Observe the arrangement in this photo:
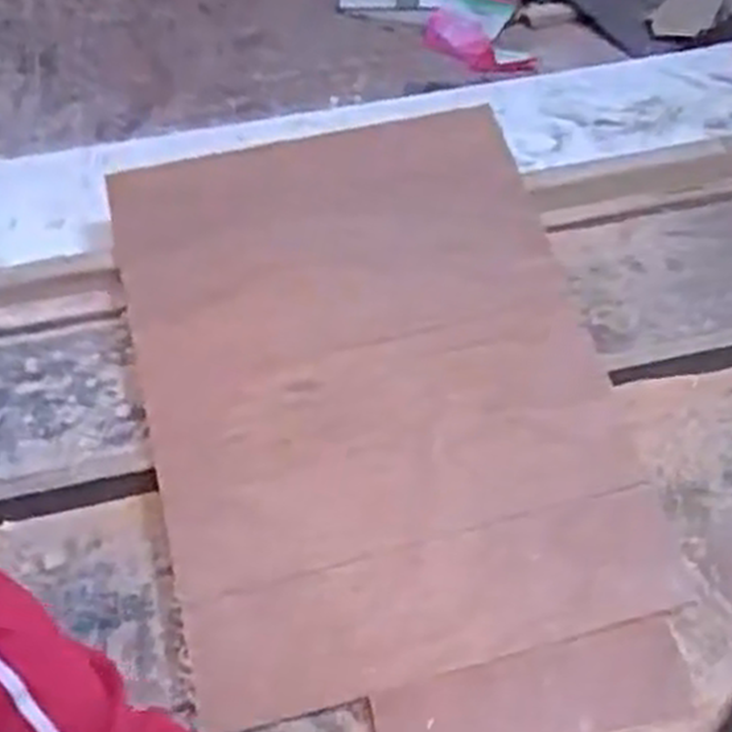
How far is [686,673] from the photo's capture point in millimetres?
468

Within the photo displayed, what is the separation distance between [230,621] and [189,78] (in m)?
0.468

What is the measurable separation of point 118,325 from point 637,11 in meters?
0.481

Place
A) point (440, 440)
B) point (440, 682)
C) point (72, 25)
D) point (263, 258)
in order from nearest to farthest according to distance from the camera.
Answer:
1. point (440, 682)
2. point (440, 440)
3. point (263, 258)
4. point (72, 25)

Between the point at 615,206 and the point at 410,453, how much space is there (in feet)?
0.778

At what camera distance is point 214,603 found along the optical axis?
494mm

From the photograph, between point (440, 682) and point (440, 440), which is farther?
point (440, 440)

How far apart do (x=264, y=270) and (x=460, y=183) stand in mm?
136

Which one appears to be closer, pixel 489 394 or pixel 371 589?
pixel 371 589

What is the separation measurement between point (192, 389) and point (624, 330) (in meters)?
0.258

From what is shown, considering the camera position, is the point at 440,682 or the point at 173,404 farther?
the point at 173,404

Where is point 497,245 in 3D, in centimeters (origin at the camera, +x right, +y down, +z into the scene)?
(8.0, -7.3, 60.4)

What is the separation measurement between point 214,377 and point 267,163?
15.5 centimetres

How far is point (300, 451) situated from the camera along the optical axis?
0.539 metres

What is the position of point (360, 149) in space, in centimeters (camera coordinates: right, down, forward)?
(-0.3, -13.8, 65.3)

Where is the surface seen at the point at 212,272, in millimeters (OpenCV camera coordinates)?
(-91, -54, 601)

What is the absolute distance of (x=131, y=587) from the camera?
0.525 metres

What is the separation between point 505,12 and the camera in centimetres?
82.5

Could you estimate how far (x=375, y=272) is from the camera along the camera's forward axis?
600mm

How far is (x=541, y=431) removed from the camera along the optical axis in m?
0.534

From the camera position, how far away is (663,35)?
794mm

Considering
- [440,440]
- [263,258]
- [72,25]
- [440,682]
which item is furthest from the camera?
[72,25]

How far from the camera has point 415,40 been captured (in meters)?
0.819
